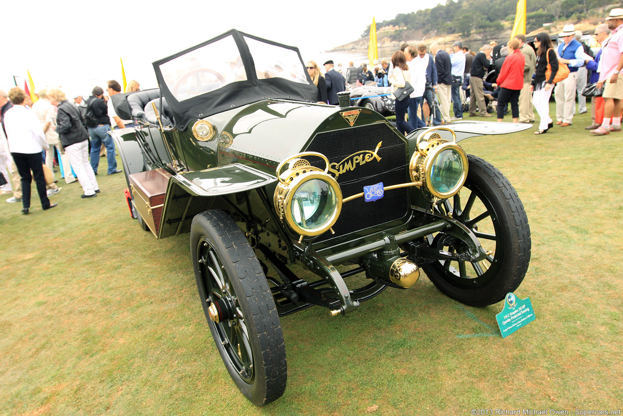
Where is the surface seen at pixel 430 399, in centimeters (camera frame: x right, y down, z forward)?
(59, 96, 185)

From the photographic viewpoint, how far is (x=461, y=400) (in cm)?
183

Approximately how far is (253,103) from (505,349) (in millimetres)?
2495

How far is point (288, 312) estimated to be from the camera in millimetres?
2141

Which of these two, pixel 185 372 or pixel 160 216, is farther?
pixel 160 216

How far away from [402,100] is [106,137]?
629 cm

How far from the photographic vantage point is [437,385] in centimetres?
193

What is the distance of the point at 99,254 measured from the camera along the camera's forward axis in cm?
417

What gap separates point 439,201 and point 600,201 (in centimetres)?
272

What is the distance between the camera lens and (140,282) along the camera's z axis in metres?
3.43

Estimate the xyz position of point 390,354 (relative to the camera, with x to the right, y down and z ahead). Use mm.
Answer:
(469, 866, 2203)

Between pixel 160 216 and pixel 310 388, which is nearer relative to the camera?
pixel 310 388

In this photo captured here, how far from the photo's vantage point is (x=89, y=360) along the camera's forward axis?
243cm

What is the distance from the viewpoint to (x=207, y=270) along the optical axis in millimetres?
2273

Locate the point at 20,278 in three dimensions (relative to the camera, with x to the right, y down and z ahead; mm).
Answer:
(-2950, 717, 3760)

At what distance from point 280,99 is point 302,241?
1.55 meters

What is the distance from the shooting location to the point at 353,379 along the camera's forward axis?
6.72 ft

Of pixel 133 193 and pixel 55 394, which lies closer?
pixel 55 394

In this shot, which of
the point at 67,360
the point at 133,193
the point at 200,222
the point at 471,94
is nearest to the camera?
the point at 200,222

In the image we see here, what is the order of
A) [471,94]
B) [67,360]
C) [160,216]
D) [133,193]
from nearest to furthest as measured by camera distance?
[67,360], [160,216], [133,193], [471,94]

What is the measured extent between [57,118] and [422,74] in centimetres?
637

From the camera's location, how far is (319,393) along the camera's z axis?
198 cm

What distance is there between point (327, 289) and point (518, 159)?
4.80 meters
